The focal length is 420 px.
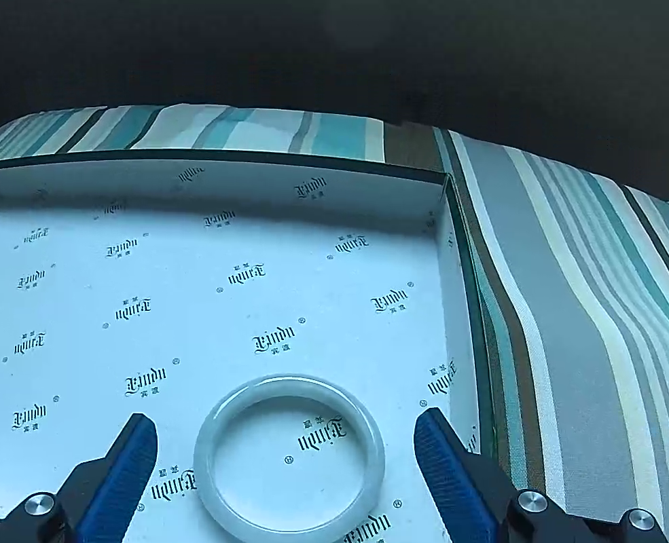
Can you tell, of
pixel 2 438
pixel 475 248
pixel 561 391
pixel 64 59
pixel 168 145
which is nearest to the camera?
pixel 2 438

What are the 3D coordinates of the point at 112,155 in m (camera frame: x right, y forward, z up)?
(-0.137, 0.228, 0.077)

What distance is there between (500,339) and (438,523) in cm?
9.7

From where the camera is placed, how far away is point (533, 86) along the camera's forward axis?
0.535 m

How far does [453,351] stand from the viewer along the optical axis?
0.175 m

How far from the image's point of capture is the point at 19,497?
0.368 feet

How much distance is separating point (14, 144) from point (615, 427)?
0.575 metres

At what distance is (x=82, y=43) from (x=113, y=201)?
510 mm

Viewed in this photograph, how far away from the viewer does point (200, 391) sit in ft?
0.522

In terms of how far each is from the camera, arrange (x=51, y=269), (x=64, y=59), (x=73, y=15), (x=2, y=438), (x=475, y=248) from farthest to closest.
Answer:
(x=64, y=59), (x=73, y=15), (x=475, y=248), (x=51, y=269), (x=2, y=438)

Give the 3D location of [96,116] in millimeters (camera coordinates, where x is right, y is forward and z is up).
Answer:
(-258, 386, 181)

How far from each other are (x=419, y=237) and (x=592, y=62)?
526mm

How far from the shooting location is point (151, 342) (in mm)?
173

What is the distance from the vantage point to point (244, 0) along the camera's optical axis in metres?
0.487

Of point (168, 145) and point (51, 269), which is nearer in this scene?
point (51, 269)

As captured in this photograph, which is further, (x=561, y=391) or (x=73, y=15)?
(x=73, y=15)

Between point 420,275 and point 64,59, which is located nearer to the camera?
point 420,275

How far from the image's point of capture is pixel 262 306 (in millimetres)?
193

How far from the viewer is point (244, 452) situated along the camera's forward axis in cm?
14.3

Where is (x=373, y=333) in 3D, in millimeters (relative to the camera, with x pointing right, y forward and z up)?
(18, 187, -28)

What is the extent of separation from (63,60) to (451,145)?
638 millimetres

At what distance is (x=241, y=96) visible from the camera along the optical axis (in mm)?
598

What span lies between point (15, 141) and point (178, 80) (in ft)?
0.963
